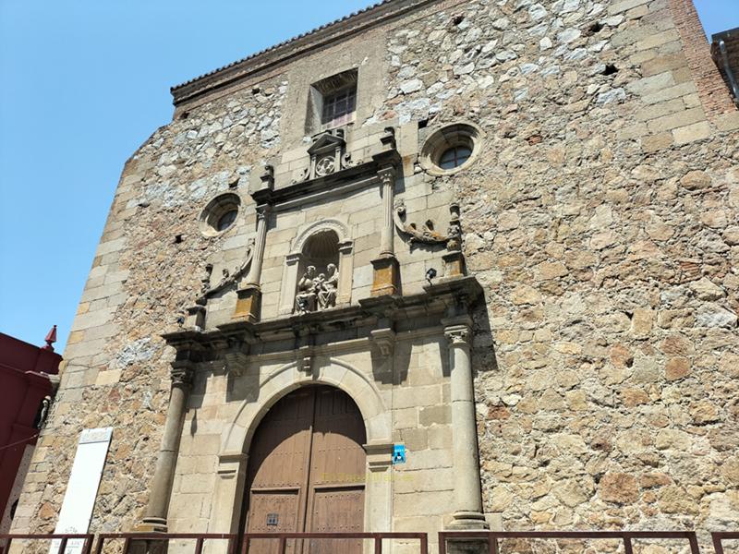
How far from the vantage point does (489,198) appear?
7387mm

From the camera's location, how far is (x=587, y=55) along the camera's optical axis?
7566mm

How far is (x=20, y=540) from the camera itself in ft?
27.2

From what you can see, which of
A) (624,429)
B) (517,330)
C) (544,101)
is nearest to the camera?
(624,429)

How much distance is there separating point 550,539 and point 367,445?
2166 millimetres

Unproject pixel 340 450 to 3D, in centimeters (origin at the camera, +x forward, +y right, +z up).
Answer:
(685, -36, -212)

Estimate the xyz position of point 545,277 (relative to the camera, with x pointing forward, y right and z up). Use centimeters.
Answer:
(651, 204, -1)

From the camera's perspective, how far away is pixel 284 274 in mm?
8328

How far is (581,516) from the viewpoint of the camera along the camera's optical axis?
527 centimetres

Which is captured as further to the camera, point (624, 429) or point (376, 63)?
point (376, 63)

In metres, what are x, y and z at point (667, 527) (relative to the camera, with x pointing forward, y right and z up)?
(4.91, 2.61, -2.20)

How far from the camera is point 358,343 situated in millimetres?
7176

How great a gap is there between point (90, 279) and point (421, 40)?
7333 mm

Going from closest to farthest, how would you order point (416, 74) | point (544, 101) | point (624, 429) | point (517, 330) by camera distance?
point (624, 429) → point (517, 330) → point (544, 101) → point (416, 74)

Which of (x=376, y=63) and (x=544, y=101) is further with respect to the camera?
(x=376, y=63)

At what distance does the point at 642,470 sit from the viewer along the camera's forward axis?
520 centimetres

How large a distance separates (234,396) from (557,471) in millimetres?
4363

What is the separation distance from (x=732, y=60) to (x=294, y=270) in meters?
6.16

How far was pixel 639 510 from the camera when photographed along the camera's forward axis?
508 cm

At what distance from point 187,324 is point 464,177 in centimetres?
473

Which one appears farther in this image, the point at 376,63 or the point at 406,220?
the point at 376,63

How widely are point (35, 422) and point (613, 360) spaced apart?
11.3 meters

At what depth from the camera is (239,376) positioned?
7.89 m
